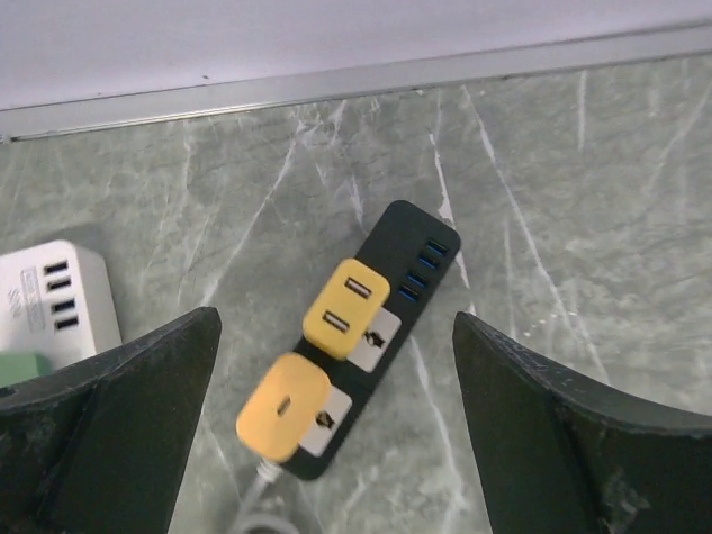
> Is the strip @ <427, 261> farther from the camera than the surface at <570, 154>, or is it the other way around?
The surface at <570, 154> is farther.
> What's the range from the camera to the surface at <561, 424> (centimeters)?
The surface at <561, 424> sits about 7.7 cm away.
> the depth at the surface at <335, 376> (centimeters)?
The camera is 23.1 cm from the surface at <335, 376>.
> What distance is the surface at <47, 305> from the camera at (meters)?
Approximately 0.230 m.
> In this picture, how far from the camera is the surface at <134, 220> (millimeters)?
Close to 275 mm.
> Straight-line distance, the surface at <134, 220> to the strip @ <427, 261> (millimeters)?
Straight line: 184 mm.
